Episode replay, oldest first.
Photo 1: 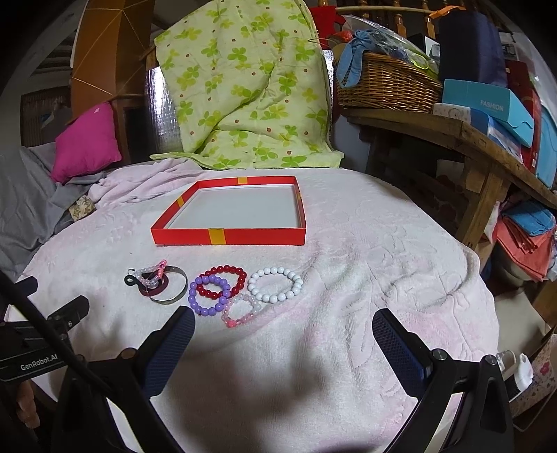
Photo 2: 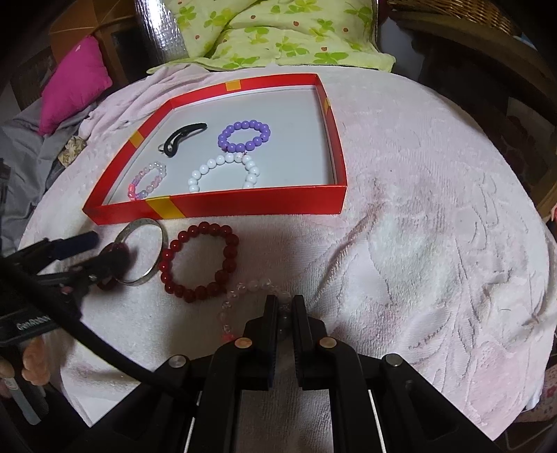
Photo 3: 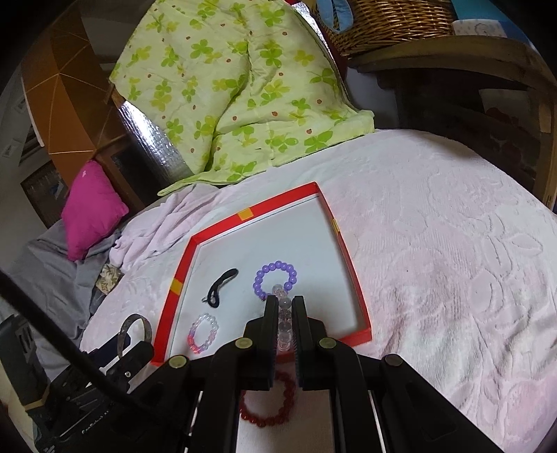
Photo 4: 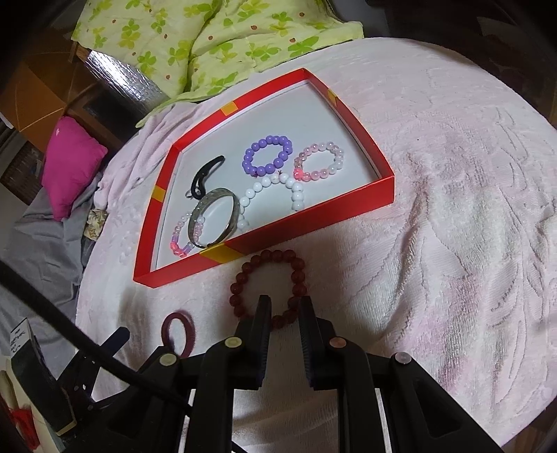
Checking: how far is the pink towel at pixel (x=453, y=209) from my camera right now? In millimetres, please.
The pink towel at pixel (x=453, y=209) sits about 116 mm away.
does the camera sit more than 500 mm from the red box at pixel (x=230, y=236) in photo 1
no
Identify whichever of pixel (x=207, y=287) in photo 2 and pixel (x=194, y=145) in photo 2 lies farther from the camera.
Pixel (x=194, y=145) in photo 2 is farther.
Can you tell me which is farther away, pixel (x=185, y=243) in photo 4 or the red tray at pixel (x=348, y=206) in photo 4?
My answer is pixel (x=185, y=243) in photo 4.
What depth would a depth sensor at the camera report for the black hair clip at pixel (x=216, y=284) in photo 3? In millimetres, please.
Depth: 284 mm.
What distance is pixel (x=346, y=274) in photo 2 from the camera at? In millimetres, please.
About 123 mm from the camera.
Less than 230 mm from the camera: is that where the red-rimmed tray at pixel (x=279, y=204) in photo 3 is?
no
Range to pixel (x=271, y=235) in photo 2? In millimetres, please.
Around 150 mm.
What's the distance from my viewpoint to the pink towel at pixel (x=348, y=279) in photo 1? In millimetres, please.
Looks like 274 mm.
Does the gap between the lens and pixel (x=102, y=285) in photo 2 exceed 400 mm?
no
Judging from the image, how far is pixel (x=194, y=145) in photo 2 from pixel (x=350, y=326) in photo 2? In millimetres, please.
Estimated: 239 mm.
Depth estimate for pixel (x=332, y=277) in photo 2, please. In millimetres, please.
It's roughly 124 mm from the lens.
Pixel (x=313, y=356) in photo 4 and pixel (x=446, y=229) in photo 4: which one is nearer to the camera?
Should be pixel (x=313, y=356) in photo 4.
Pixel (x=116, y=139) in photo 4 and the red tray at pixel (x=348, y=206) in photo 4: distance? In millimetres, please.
Close to 1048 mm.
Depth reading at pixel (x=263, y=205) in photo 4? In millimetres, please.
Maybe 187 mm.
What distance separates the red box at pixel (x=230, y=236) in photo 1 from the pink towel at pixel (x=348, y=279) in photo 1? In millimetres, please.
Looks like 186 mm.
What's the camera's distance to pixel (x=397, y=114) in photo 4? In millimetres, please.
Estimated at 175 mm.
